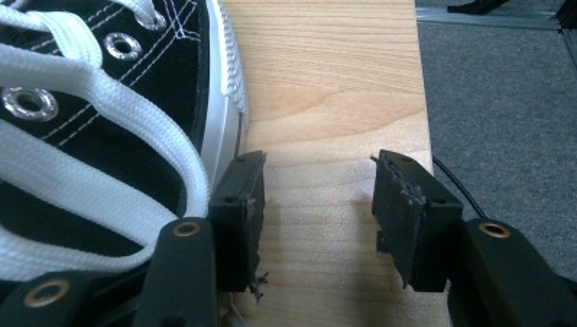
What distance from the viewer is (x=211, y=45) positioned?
112mm

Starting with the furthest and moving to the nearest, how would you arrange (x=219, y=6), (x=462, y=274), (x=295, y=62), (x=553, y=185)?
1. (x=553, y=185)
2. (x=295, y=62)
3. (x=219, y=6)
4. (x=462, y=274)

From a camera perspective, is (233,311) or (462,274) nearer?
(462,274)

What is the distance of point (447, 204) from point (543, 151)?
3.230ft

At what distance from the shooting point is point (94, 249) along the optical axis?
0.243ft

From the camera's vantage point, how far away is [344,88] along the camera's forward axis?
14.3 centimetres

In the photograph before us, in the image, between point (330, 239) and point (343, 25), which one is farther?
point (343, 25)

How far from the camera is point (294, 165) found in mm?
124

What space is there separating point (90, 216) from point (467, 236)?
8.3cm

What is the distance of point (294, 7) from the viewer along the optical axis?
175 mm

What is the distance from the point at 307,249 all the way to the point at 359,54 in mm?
99

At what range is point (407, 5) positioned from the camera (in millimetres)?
172

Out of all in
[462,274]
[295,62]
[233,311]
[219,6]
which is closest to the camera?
[462,274]

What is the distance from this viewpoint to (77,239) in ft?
0.237

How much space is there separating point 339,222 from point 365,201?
1.3cm

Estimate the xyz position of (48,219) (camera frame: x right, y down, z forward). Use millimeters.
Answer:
(-53, 12, 69)

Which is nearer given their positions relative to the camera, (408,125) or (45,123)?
(45,123)

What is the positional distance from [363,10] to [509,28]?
1207 millimetres

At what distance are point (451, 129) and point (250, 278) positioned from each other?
0.926 metres

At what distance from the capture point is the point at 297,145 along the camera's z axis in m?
0.128

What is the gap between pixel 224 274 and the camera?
72mm

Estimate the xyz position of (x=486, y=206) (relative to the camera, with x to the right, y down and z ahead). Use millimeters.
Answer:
(477, 103, 751)

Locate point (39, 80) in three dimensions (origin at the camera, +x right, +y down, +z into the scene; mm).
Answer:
(-52, -18, 66)
